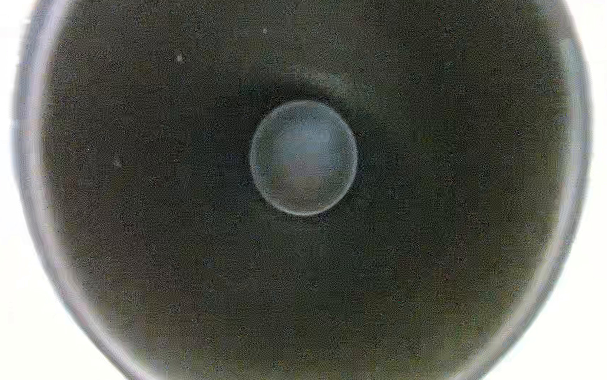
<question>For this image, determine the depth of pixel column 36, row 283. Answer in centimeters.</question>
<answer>Looks like 18 centimeters.</answer>
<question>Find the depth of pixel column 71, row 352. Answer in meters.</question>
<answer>About 0.19 meters from the camera.</answer>
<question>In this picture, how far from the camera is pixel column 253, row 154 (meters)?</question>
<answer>0.12 meters or so.</answer>
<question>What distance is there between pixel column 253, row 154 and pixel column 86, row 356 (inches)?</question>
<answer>Roughly 8 inches in a straight line.</answer>
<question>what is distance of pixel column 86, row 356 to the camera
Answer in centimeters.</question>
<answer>Maybe 19 centimeters.</answer>
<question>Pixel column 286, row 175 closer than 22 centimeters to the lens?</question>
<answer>yes</answer>
